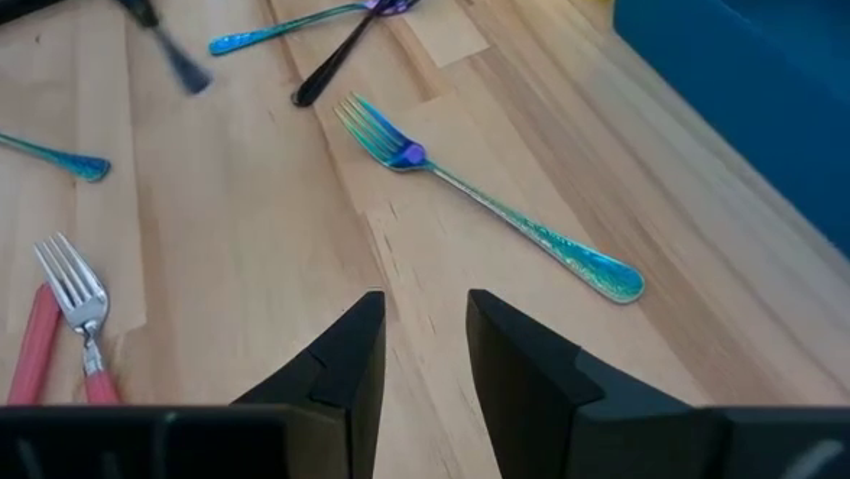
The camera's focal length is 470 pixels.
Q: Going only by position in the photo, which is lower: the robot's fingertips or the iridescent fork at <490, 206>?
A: the robot's fingertips
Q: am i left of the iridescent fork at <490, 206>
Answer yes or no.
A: yes
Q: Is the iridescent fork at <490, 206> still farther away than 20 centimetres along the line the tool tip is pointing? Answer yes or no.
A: no
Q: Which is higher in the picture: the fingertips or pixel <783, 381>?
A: the fingertips
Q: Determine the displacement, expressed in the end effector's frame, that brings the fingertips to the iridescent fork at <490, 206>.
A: 4.8 centimetres right / 2.6 centimetres down / 15.9 centimetres forward
